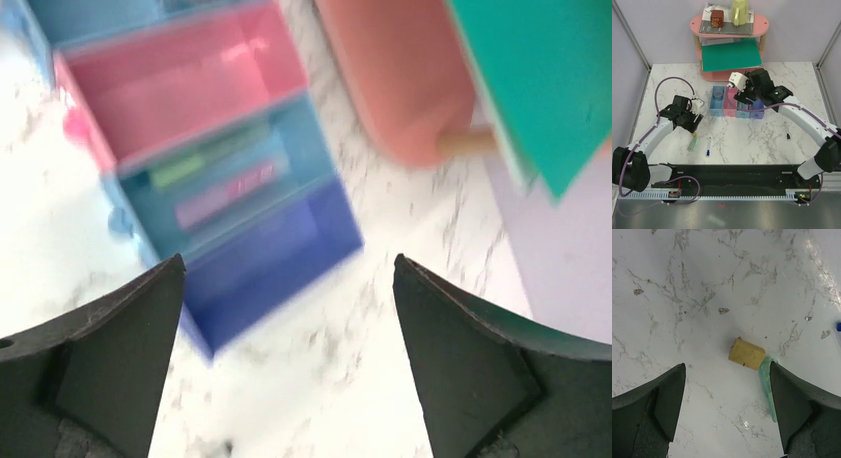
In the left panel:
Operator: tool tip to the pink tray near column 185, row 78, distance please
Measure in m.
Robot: Approximately 0.254 meters
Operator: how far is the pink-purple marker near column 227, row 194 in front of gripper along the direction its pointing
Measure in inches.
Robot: Approximately 6.2 inches
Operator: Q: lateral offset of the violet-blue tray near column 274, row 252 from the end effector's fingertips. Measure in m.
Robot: Left 0.014 meters
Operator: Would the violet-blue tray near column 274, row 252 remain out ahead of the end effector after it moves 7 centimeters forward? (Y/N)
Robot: Y
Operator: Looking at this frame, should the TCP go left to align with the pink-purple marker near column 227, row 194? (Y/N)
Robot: Y
